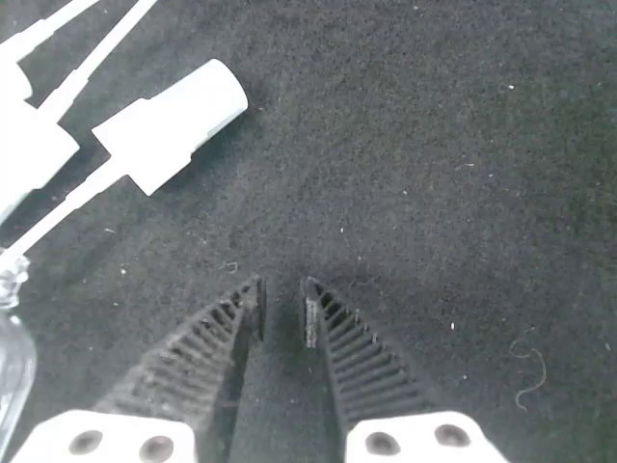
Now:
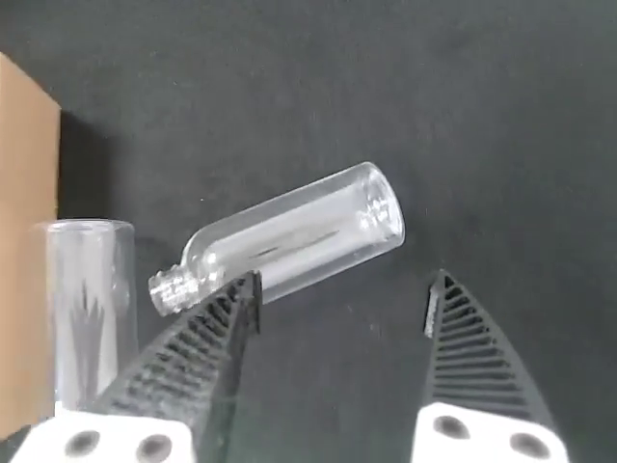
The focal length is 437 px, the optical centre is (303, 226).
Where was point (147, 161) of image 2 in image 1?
out of view
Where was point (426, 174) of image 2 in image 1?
out of view
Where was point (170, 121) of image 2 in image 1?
out of view
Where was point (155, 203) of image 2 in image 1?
out of view
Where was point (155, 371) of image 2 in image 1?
on the gripper
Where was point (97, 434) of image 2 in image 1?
on the gripper
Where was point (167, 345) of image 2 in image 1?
on the gripper
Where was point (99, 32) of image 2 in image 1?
out of view
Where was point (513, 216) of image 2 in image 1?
out of view
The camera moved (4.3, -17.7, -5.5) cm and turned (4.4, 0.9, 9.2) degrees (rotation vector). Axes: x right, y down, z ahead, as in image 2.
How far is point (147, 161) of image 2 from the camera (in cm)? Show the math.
Match in image 1: out of view, so can't triangulate
Depth by eye ≈ 22.5 cm
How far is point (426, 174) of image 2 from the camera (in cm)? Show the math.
Match in image 1: out of view, so can't triangulate
Depth by eye ≈ 22.9 cm
